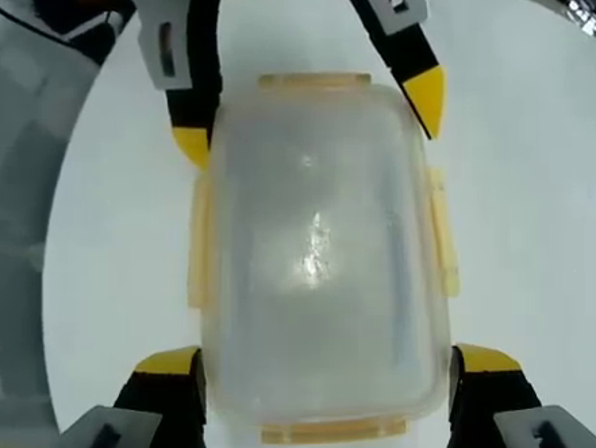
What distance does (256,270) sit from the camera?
0.129 meters

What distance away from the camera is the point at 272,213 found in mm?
136

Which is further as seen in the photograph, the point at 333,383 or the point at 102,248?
the point at 102,248

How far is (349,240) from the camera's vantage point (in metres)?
0.129

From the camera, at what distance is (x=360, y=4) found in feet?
0.288

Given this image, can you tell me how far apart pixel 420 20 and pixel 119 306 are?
0.852 feet

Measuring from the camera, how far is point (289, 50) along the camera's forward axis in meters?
0.246

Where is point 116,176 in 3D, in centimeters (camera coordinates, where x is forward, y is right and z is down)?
(21.7, -16.3, -4.0)

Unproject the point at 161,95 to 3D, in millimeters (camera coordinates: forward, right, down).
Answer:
(239, -137, -124)

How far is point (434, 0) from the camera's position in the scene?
281mm

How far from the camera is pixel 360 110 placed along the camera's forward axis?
14.4 cm

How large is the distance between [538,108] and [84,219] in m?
0.492

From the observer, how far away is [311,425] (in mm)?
101

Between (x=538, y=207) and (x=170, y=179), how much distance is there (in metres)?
0.324

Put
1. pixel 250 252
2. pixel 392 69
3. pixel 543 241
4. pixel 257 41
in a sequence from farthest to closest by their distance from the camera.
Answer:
pixel 257 41 → pixel 543 241 → pixel 250 252 → pixel 392 69

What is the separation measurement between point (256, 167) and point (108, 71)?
293 millimetres

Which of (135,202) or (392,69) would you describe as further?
(135,202)

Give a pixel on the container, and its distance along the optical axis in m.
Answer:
(320, 267), 0.127 m

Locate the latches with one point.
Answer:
(442, 236)
